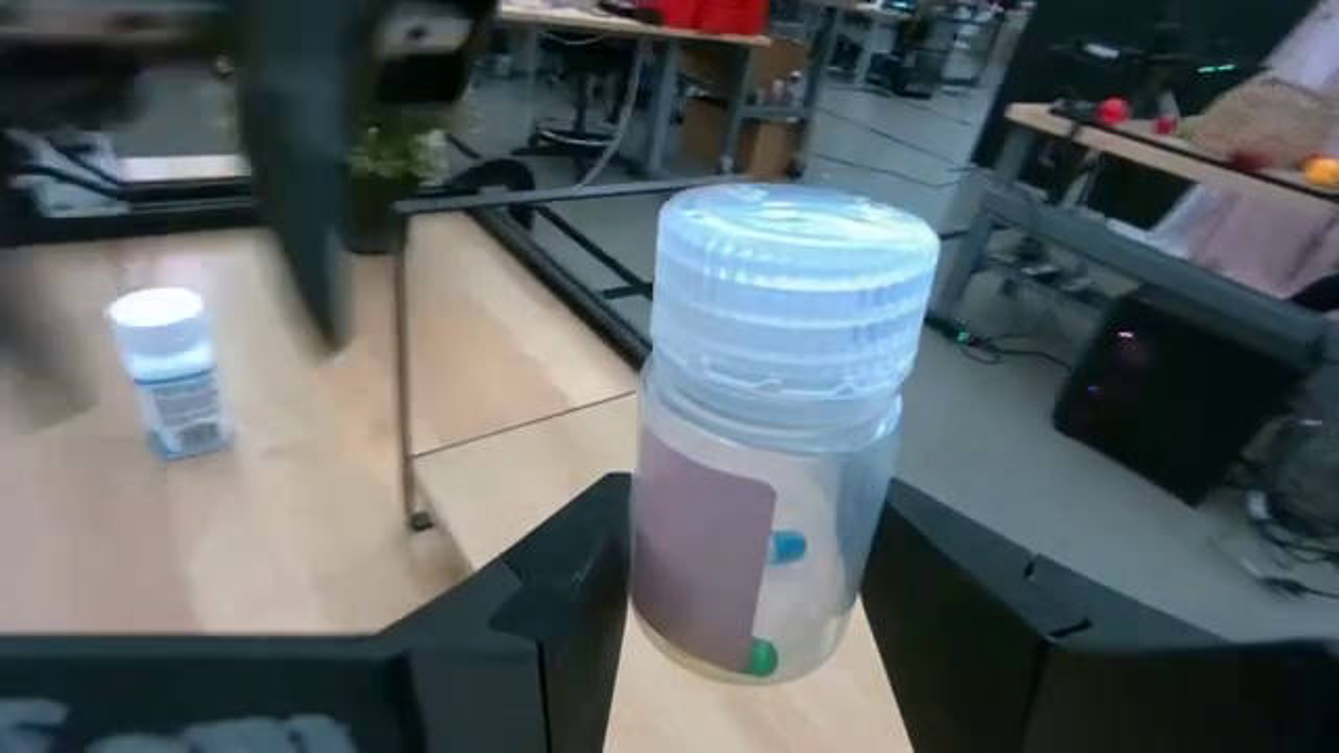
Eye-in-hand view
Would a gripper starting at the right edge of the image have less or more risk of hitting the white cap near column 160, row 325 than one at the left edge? less
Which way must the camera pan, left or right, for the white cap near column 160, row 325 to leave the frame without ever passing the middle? right
